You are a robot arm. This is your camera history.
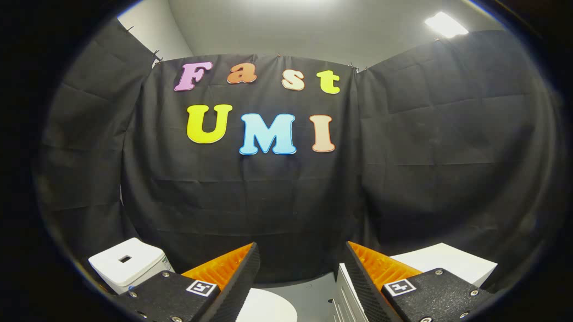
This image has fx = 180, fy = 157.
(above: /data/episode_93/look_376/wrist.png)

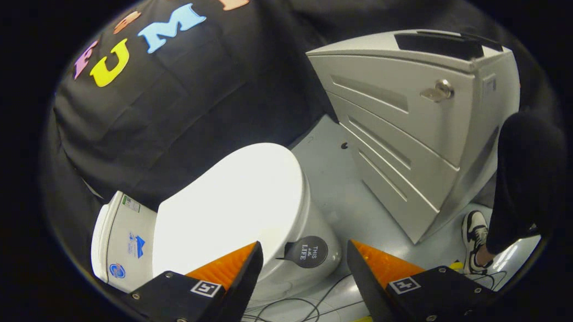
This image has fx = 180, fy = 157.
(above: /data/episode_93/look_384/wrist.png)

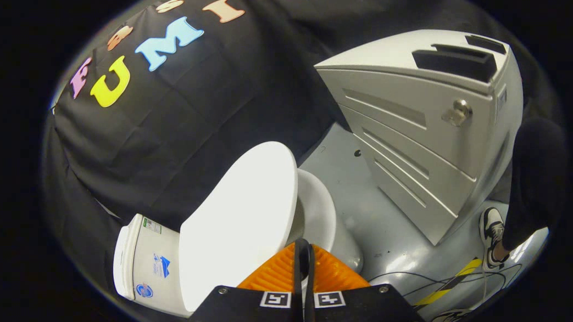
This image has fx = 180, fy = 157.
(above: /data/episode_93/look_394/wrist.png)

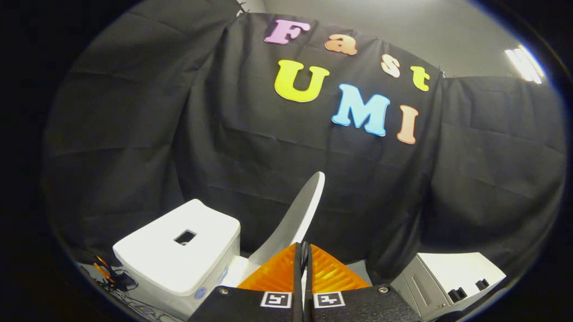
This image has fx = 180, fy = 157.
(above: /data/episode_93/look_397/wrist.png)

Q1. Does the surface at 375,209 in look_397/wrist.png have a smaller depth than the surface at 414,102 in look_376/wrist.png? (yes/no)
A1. No.

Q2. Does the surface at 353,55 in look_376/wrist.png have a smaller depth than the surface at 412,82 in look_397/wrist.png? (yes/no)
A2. No.

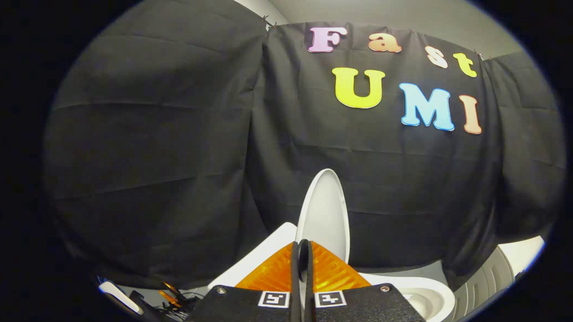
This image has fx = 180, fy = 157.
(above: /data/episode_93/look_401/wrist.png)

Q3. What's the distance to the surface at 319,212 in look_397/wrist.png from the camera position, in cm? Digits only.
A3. 104.9

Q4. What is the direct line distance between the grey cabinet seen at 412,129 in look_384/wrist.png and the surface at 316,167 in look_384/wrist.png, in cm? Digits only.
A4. 65.7

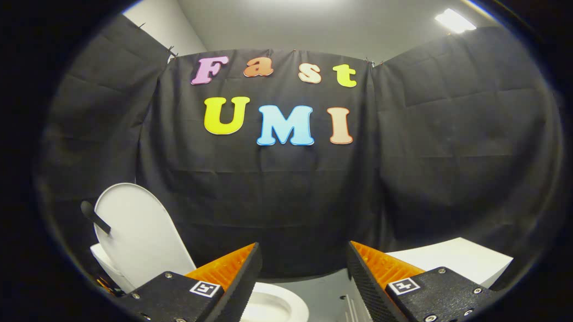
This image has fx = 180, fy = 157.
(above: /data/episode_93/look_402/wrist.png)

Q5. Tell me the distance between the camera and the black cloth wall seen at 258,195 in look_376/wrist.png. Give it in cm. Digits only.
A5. 107.4

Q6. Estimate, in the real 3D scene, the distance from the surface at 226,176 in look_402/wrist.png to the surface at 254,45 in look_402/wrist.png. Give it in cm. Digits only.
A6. 219.5

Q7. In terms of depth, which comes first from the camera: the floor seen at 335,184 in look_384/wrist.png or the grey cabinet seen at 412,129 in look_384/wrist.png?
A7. grey cabinet

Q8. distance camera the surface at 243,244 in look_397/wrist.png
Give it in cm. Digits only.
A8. 108.6

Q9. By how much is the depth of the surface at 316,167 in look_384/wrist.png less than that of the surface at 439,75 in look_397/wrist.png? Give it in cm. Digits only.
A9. 17.2

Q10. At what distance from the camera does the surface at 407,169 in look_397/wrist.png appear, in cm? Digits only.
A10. 103.0

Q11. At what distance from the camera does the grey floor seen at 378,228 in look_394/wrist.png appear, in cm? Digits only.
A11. 51.7

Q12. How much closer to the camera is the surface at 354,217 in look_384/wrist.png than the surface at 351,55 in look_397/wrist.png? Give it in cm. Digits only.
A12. 48.0

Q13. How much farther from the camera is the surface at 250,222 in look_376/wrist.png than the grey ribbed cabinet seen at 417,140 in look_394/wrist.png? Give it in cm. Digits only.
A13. 84.8

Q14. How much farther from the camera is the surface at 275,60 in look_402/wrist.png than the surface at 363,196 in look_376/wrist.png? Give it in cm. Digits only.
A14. 19.6

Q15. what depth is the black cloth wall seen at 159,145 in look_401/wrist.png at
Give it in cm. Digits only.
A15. 62.9

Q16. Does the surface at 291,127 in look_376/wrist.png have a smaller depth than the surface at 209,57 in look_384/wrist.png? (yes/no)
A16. No.

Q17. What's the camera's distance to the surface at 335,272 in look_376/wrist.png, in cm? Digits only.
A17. 112.1

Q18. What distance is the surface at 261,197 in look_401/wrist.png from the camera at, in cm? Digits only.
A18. 112.5

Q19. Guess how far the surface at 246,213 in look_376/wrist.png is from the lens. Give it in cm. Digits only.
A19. 104.5

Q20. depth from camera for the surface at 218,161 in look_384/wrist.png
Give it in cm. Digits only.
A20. 103.1

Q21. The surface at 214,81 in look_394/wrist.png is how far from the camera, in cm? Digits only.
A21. 80.5

